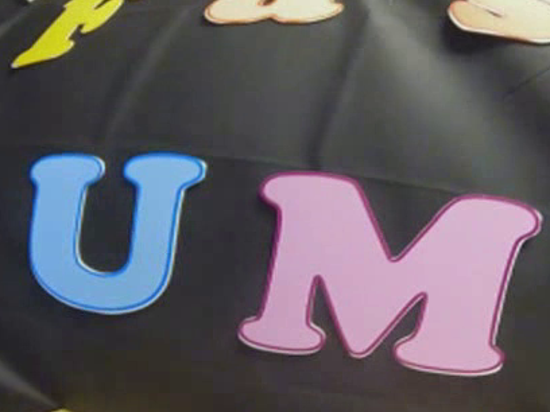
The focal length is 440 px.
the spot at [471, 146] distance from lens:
63 centimetres.
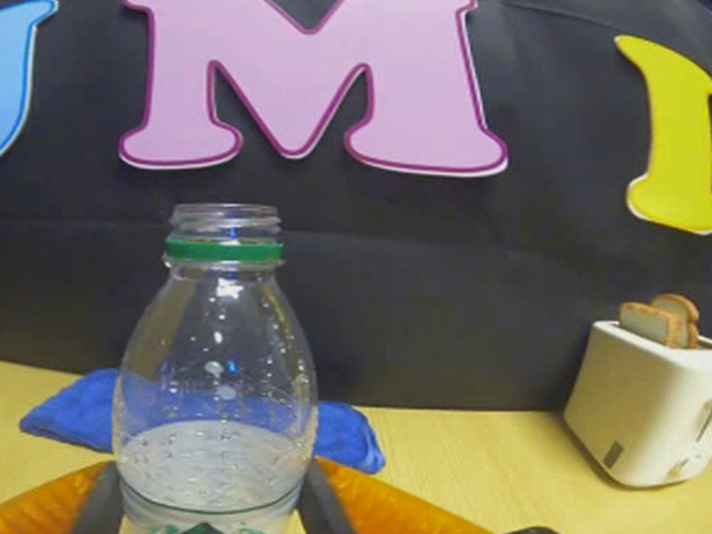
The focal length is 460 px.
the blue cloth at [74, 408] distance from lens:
31 centimetres.
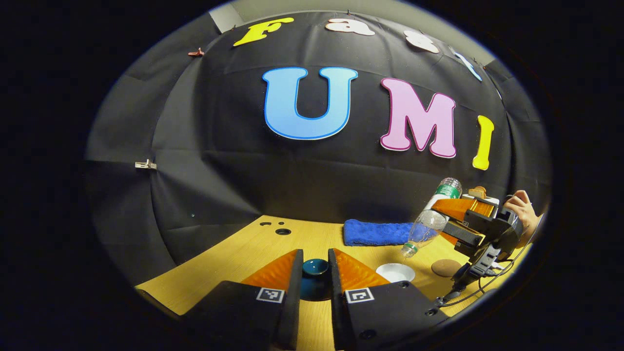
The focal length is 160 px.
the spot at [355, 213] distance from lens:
55 centimetres.
